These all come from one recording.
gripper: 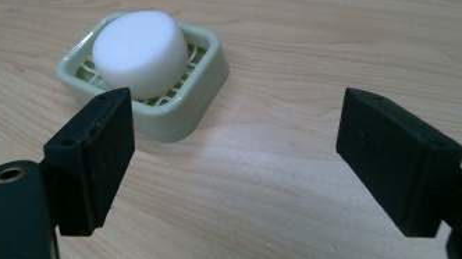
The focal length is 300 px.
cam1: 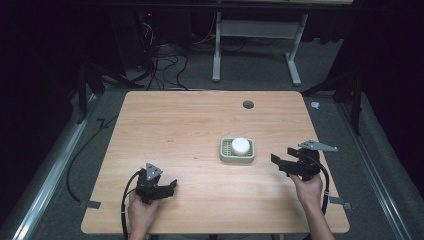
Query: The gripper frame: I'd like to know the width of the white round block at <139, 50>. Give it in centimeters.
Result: 6.3 centimeters
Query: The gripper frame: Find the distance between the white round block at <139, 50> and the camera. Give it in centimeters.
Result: 20.0 centimeters
